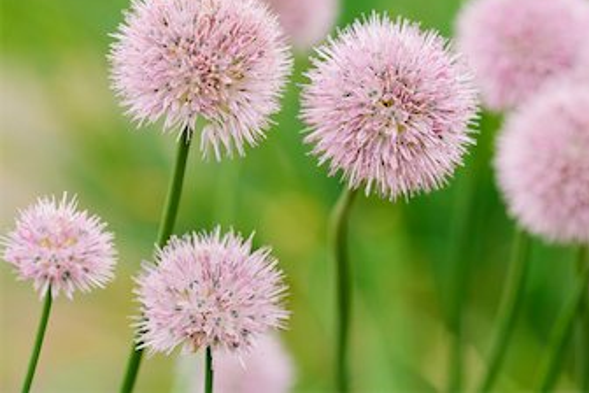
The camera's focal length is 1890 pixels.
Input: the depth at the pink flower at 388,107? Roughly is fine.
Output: Around 42 cm.
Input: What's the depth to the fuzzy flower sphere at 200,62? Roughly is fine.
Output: Around 42 cm.
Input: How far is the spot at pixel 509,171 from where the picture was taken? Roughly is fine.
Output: Around 62 cm.
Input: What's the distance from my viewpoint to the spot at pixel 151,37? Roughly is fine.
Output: Around 43 cm.
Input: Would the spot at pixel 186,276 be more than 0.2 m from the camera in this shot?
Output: Yes.
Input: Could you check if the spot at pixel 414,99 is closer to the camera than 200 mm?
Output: No.
